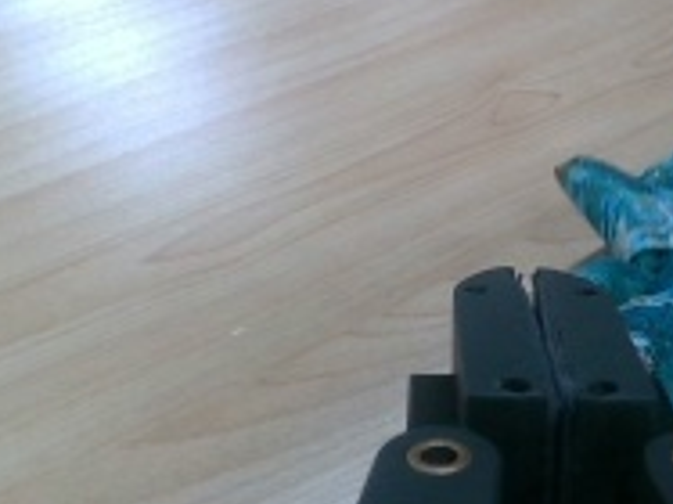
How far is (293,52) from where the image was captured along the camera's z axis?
0.992ft

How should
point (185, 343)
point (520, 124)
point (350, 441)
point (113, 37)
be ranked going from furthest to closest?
1. point (113, 37)
2. point (520, 124)
3. point (185, 343)
4. point (350, 441)

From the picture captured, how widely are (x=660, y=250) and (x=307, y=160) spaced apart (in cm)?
13.0

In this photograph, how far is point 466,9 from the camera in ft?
1.050

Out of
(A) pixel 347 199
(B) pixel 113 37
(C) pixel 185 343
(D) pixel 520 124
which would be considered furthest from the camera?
(B) pixel 113 37

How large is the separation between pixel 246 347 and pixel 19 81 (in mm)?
145

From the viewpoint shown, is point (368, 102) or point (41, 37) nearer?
point (368, 102)

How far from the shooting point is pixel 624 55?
29.7cm

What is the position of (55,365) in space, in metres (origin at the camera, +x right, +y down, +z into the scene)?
(-0.072, 0.030, 0.214)

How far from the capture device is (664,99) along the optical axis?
10.97 inches

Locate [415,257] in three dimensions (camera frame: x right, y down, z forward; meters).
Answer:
(0.024, 0.002, 0.233)

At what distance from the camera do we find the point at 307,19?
1.038 feet

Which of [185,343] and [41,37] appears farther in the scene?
[41,37]

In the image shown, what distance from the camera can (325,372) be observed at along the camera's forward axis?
8.17 inches

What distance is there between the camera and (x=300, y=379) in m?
0.207

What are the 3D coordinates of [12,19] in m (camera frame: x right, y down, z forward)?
(-0.120, -0.087, 0.319)

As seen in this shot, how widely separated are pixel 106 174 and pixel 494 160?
0.410 ft

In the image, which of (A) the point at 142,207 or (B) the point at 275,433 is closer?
(B) the point at 275,433

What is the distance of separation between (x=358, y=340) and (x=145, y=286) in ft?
0.207

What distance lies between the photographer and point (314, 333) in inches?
8.52

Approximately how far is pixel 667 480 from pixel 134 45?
11.02 inches

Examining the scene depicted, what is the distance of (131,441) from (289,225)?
0.080 m

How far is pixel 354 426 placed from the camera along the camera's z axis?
19.7 centimetres
